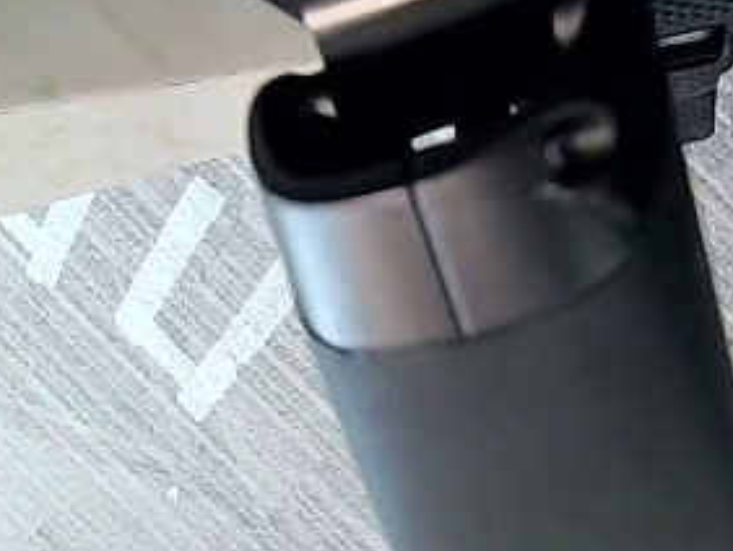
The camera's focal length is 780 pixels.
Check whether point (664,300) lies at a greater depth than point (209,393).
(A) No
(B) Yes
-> (A) No
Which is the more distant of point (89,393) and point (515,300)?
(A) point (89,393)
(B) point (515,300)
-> (A) point (89,393)
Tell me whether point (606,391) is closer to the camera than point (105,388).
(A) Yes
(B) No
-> (A) Yes
